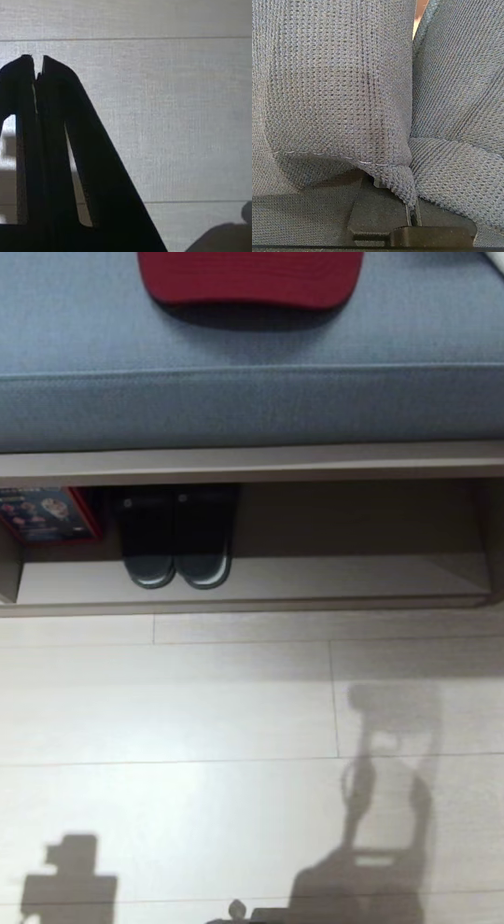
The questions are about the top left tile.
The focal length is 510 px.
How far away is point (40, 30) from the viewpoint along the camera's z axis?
0.613 meters

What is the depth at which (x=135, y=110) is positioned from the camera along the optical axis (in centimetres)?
63.6

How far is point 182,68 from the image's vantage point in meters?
0.652

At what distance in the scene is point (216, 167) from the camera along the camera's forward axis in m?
0.655

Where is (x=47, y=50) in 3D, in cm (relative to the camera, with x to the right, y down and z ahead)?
(-9.6, -9.3, 61.7)

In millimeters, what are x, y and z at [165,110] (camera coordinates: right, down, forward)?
(44, -20, 644)

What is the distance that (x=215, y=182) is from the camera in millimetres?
653

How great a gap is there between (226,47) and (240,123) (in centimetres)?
9.6

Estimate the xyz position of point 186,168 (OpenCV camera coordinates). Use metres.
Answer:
(0.068, 0.051, 0.646)

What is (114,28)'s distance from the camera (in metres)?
0.635

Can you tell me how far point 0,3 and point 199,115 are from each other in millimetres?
279

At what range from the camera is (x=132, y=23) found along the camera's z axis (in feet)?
2.102

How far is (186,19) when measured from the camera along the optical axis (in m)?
0.657

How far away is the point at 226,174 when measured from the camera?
2.155ft

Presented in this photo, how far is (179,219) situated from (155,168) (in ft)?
0.216
